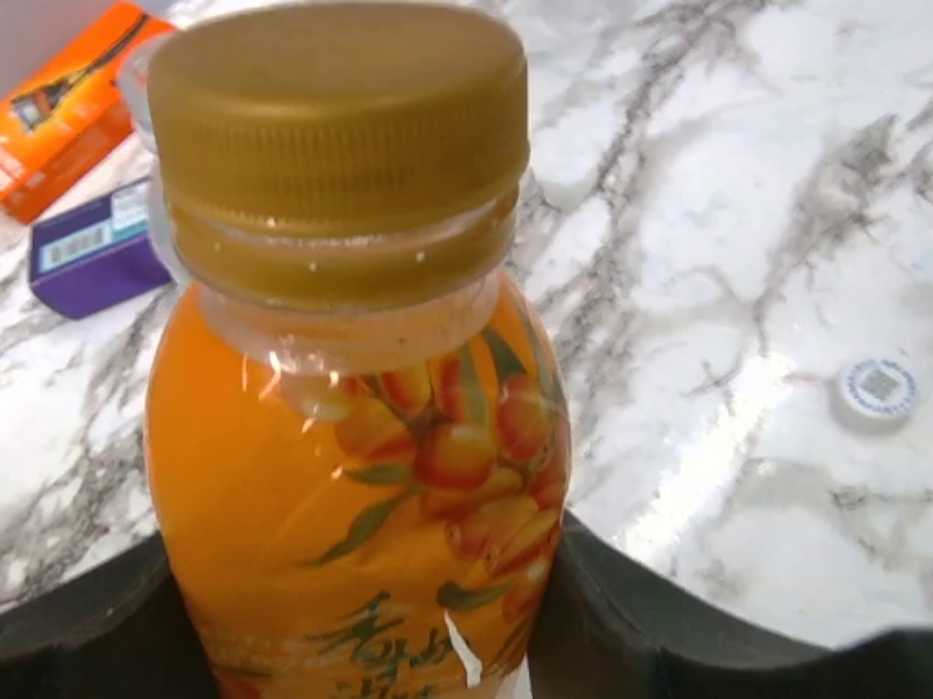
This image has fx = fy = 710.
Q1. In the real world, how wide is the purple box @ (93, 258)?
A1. Best guess: 7.4 cm.

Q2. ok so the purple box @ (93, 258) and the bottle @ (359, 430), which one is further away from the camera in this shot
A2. The purple box is more distant.

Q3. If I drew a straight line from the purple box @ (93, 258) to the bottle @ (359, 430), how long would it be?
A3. Looks like 37.1 cm.

